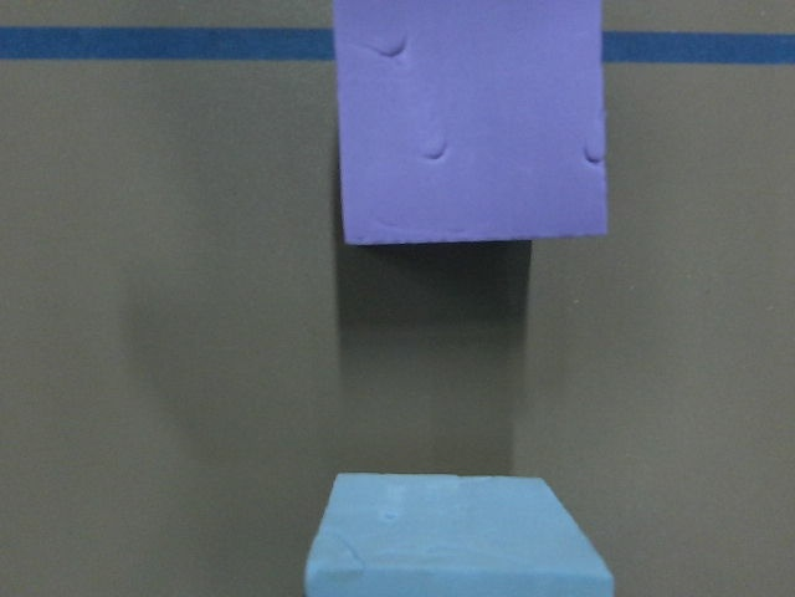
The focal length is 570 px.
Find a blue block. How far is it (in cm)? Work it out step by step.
Position in the image: (455, 535)
Opposite edges: (316, 534), (584, 534)
Size in pixels = 584 − 316 = 268 px
Actual size ≈ 5.7 cm
Distance = focal length × actual size ÷ size in pixels = 570 × 5.7 ÷ 268 = 12.1 cm
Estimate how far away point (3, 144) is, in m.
0.181
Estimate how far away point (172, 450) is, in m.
0.191
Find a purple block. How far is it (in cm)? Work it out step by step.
Position in the image: (472, 118)
Opposite edges: (339, 123), (603, 115)
Size in pixels = √((603 − 339)² + (123 − 115)²) = 264 px
Actual size ≈ 6.0 cm
Distance = focal length × actual size ÷ size in pixels = 570 × 6.0 ÷ 264 = 13.0 cm
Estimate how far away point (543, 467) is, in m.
0.199
